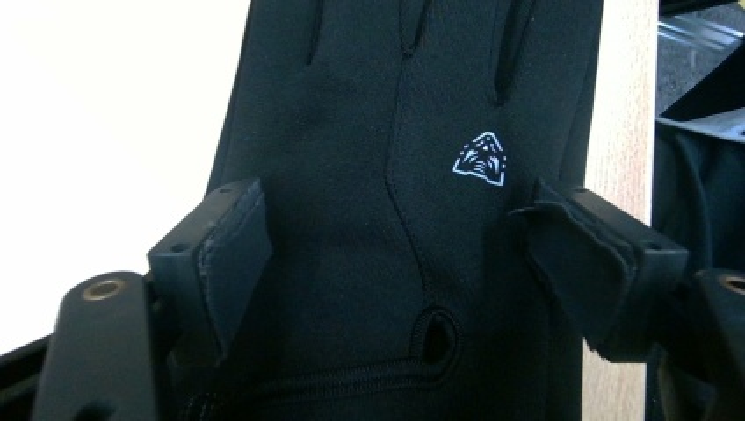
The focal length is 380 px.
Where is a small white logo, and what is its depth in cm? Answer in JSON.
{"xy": [482, 160], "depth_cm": 10.2}
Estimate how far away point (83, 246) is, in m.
0.10
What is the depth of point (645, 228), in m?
0.07
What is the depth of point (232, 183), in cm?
9.2
